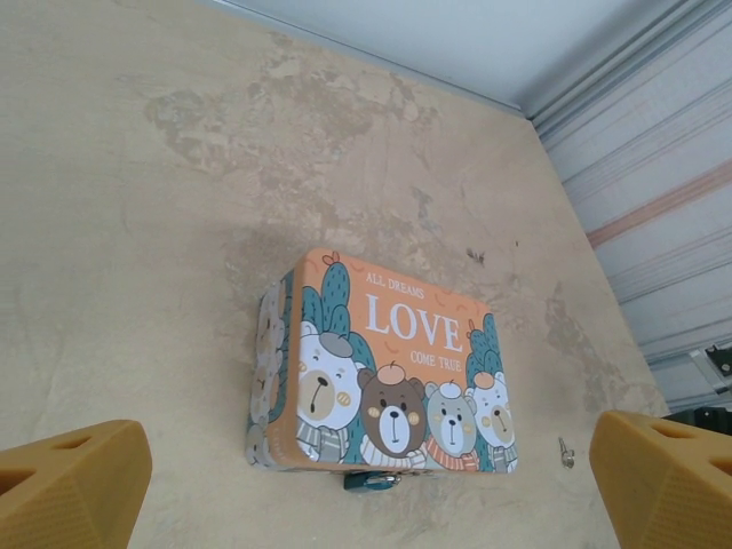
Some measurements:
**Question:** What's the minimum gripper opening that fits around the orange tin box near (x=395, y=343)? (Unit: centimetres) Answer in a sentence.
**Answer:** The breadth of the orange tin box near (x=395, y=343) is about 12.8 centimetres.

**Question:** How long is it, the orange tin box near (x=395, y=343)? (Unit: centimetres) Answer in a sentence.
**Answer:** Lengthwise, the orange tin box near (x=395, y=343) comes in at around 18.5 centimetres.

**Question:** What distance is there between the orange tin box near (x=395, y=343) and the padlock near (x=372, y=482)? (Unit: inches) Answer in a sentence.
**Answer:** The straight-line distance between the orange tin box near (x=395, y=343) and the padlock near (x=372, y=482) is 3.6 inches.

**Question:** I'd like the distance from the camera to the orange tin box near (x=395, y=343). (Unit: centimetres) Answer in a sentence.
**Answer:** The z-distance from the camera to the orange tin box near (x=395, y=343) is 28.9 centimetres.

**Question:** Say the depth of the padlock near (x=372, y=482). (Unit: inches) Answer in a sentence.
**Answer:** The range from the camera to the padlock near (x=372, y=482) is 11.3 inches.

